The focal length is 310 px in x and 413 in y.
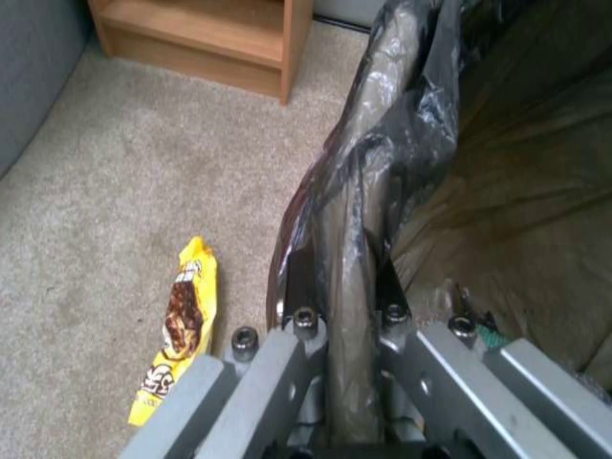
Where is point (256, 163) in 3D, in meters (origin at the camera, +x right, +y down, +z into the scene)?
(-0.084, -0.093, 0.555)

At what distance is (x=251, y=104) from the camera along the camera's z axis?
0.632m

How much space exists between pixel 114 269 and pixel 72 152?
206mm

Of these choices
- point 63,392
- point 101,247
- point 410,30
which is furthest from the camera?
point 101,247

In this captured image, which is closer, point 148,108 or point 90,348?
point 90,348

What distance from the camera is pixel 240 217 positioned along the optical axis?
0.496m

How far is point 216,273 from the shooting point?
40.5 cm

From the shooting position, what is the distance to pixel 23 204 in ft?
1.487

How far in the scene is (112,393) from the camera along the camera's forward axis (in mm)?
357

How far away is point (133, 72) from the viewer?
635mm

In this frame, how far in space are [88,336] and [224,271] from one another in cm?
17.4

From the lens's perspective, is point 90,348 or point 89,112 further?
point 89,112

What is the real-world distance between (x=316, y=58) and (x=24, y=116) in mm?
563

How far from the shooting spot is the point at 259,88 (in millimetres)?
644

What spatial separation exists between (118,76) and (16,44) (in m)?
0.170

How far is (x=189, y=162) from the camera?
1.767ft

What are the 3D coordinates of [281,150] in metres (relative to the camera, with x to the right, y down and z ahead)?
(-0.042, -0.116, 0.578)
